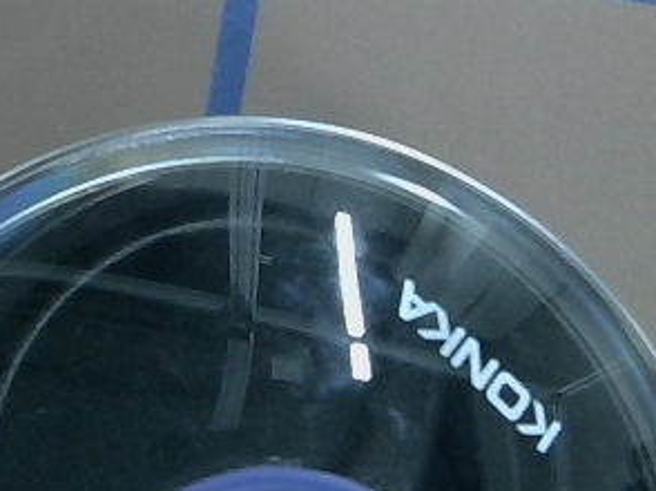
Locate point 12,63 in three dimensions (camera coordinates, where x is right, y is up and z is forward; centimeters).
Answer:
(-9.2, 5.3, 29.1)

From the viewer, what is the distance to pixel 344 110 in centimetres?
30.6

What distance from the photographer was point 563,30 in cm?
31.5

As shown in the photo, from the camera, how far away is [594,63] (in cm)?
31.7

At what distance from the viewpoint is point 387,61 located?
30.8 cm

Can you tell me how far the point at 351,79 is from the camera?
1.004 feet

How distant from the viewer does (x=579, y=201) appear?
0.32m

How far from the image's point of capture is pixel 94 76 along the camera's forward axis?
295 millimetres

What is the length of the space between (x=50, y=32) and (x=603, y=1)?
0.540 feet

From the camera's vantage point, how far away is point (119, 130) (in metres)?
0.29

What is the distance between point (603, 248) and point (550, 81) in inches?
2.02

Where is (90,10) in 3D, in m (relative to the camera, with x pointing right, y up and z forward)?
(-0.069, 0.069, 0.294)
